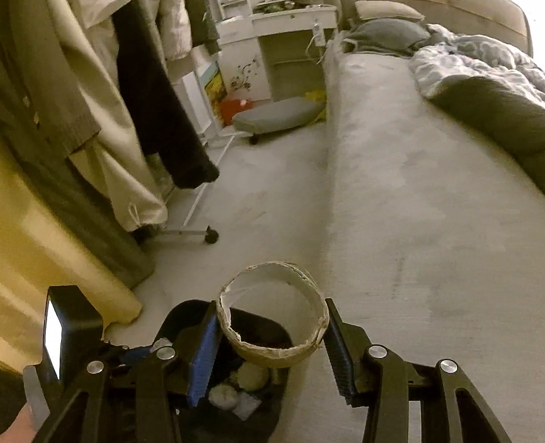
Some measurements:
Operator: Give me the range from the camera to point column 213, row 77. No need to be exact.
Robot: It's 1.35 m away.
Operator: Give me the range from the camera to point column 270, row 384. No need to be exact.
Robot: It's 0.47 m away.
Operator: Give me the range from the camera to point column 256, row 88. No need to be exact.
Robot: It's 1.47 m away.
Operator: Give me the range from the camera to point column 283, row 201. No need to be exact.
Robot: It's 0.91 m away.
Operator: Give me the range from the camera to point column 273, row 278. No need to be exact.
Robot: It's 0.12 m away.
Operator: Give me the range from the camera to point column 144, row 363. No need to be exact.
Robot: It's 0.06 m away.
